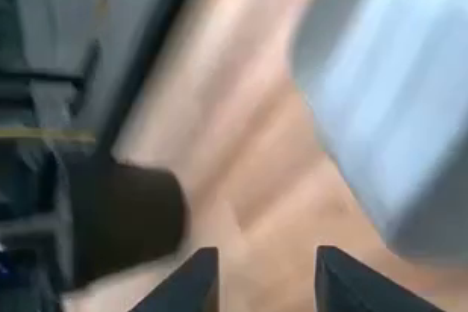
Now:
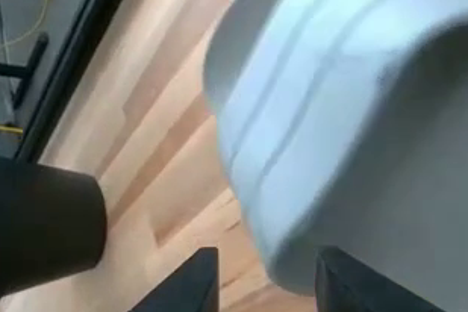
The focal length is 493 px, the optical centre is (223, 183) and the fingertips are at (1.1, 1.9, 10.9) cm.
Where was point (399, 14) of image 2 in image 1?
out of view
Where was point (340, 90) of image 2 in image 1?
[457, 55]
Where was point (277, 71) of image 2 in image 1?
[381, 42]
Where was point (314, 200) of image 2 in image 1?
[431, 173]
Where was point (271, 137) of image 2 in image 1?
[378, 110]
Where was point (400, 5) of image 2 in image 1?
out of view
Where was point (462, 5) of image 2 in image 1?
out of view
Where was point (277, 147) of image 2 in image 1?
[384, 120]
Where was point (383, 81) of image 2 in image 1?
out of view
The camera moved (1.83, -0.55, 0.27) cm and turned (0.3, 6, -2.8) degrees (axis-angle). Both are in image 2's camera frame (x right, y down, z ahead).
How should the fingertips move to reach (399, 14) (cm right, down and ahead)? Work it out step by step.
Match in image 1: out of view, so can't triangulate
Depth ≈ 13.0 cm
Right of the camera = (x − centre x) × depth / focal length = (399 − 223) × 13.0 / 493 = 4.6 cm
Down from the camera = (y − centre y) × depth / focal length = (14 − 183) × 13.0 / 493 = -4.5 cm
From the fingertips = (right, down, depth) − fingertips = (4.6, -4.5, 13.0) − (1.1, 1.9, 10.9) = (3.5, -6.4, 2.1) cm
Is that point where the fingertips would close? no
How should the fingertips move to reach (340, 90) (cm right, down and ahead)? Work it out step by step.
Match in image 1: (457, 55)
Lens distortion: small
Without the rotation = (457, 55) rotated by (-0.3, -6, 2.8) degrees = (402, 73)
Disparity in x = 402 − 340 = 62 px
Pixels from centre = 402 − 223 = 179 px
Depth = (focal length × move right − pixels from centre × move ahead) / disparity = (493 × 1.83 − 179 × 0.27) / 62 = (902.19 − 48.33) / 62 = 853.86 / 62 = 13.8 cm
Right of the camera = (x − centre x) × depth / focal length = (340 − 223) × 13.8 / 493 = 3.3 cm
Down from the camera = (y − centre y) × depth / focal length = (90 − 183) × 13.8 / 493 = -2.6 cm
From the fingertips = (right, down, depth) − fingertips = (3.3, -2.6, 13.8) − (1.1, 1.9, 10.9) = (2.2, -4.5, 2.9) cm
Is that point where the fingertips would close? no
